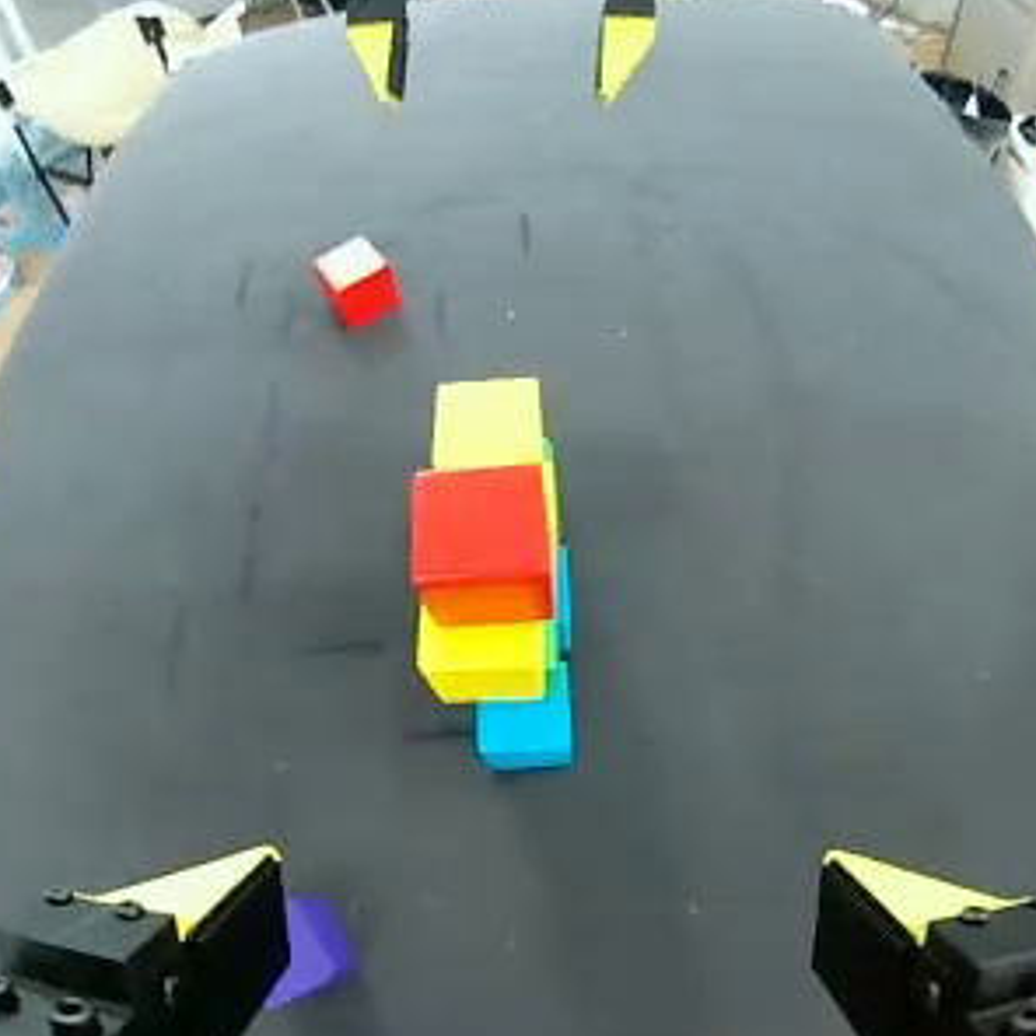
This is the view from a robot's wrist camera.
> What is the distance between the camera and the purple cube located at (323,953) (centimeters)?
Roughly 21.1 cm.
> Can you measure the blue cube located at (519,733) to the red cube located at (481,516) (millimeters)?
The distance is about 93 mm.
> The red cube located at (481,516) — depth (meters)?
It's roughly 0.170 m from the lens.
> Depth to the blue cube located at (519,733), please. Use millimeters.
237 mm or so.
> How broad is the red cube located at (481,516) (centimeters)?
Just about 3.2 cm.
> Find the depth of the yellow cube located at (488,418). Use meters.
Maybe 0.214 m.
